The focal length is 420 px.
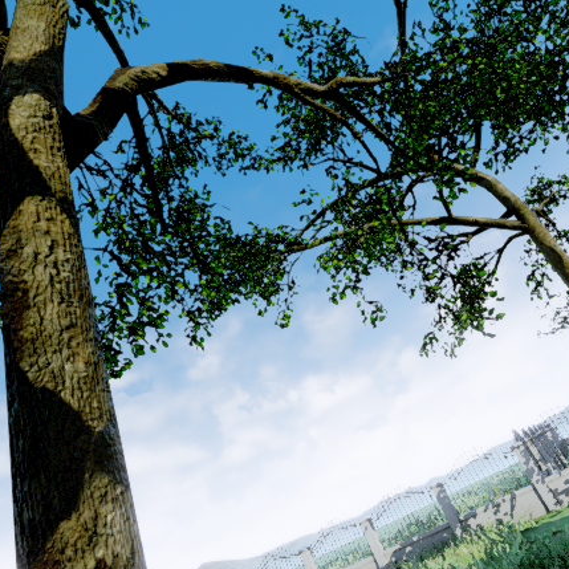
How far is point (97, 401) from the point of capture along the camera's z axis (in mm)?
3833

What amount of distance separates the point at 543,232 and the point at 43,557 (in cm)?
2465

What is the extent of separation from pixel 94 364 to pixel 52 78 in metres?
3.97

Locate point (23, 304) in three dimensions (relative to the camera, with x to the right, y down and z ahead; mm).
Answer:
(-2296, 214, 4056)

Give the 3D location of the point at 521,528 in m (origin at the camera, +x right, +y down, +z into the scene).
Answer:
(7.21, 7.40, 11.35)

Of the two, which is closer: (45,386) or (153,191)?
(45,386)

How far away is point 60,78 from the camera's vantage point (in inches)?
253

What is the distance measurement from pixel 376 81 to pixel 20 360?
11.8m

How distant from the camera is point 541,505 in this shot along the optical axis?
12.2 meters

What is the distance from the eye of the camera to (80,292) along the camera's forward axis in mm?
4376

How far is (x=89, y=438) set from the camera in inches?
139

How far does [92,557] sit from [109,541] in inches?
5.7

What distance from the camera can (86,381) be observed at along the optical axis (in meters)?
3.81

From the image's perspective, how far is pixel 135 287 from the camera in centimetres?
1088

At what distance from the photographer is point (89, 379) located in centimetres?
385

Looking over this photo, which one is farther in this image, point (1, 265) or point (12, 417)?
point (1, 265)

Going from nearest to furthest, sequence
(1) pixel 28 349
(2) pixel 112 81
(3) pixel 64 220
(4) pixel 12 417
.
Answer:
(4) pixel 12 417 < (1) pixel 28 349 < (3) pixel 64 220 < (2) pixel 112 81

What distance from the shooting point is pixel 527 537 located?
1017 cm

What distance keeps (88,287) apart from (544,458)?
2030 cm

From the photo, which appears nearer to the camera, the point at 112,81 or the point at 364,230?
the point at 112,81

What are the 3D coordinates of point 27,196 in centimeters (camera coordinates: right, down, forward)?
(-250, -82, 464)

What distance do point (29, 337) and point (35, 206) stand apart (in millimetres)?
1443

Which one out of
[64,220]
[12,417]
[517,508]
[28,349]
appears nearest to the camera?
[12,417]
